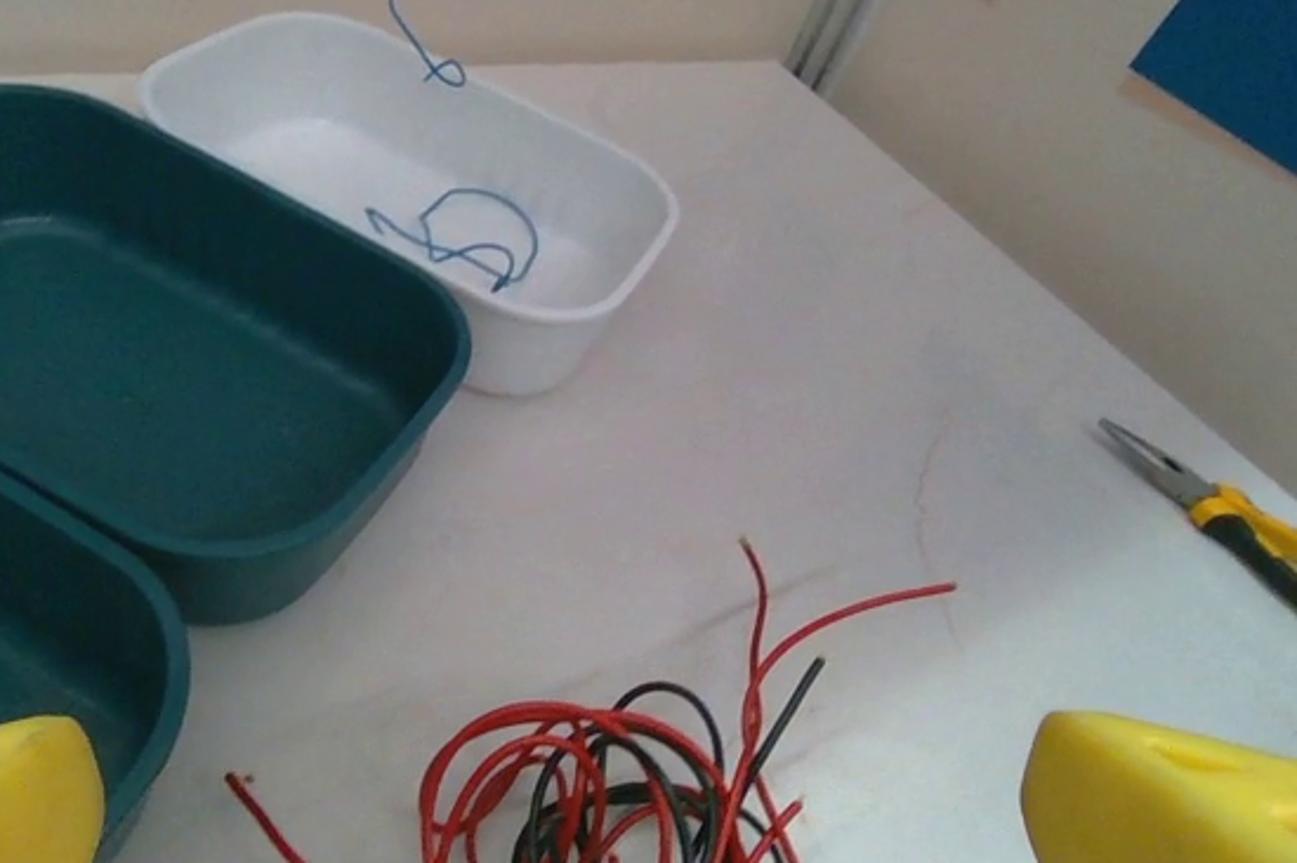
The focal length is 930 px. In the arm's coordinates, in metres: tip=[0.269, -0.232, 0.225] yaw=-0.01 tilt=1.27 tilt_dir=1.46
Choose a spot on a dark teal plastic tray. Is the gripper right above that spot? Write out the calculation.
Dark teal plastic tray: at (135, 326)
Where the gripper would land: below the image
Error right in the image ~ -0.127 m
Error up in the image ~ 0.270 m
Image right, in the arm's axes = (cos(yaw), sin(yaw)) = (cos(-0.01), sin(-0.01)) = (1.000, -0.010)
Image up, in the arm's axes = (-sin(yaw), cos(yaw)) = (0.010, 1.000)
Move = error right * image right + error up * image up = -0.127 * (1.000, -0.010) + 0.270 * (0.010, 1.000) = (-0.124, 0.271) m
New position = tip + move = (0.269, -0.232) + (-0.124, 0.271) = (0.145, 0.039) m
Length of the move = sqrt((-0.124)**2 + 0.271**2) = 0.298 m
Lined up (within 0.02 m)? 0.298 >= 0.02, so no
